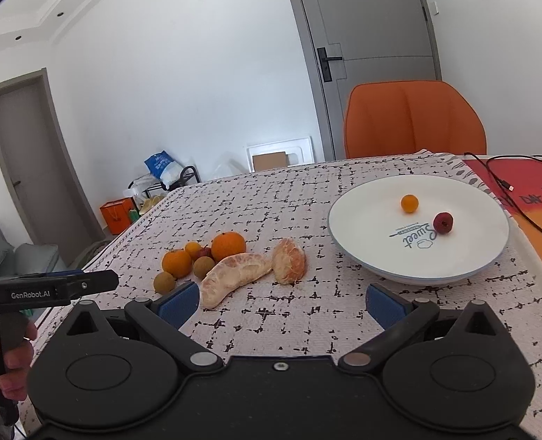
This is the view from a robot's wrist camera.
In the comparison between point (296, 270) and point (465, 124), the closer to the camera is point (296, 270).
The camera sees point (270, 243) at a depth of 33.8 cm.
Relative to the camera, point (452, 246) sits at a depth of 23.0 cm.
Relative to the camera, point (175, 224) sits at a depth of 45.7 cm.
